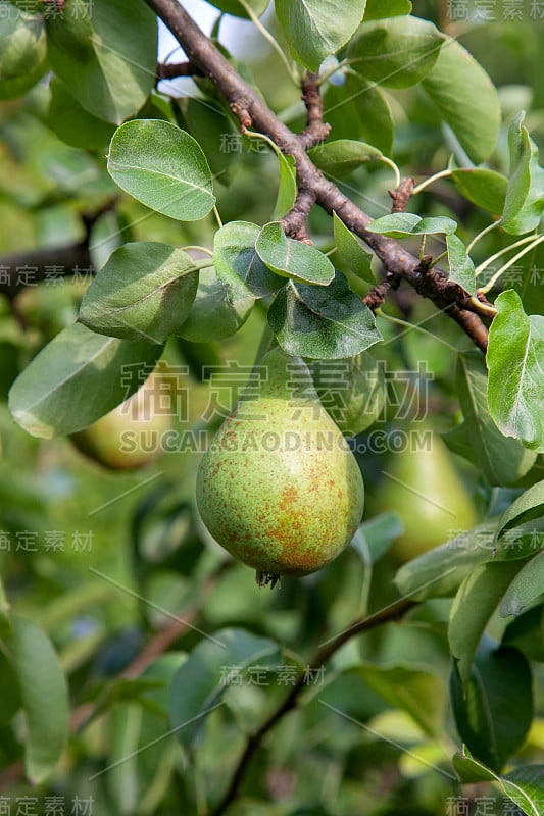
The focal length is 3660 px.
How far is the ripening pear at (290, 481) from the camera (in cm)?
127.3
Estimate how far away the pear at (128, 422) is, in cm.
180.8
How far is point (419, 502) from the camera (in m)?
1.665
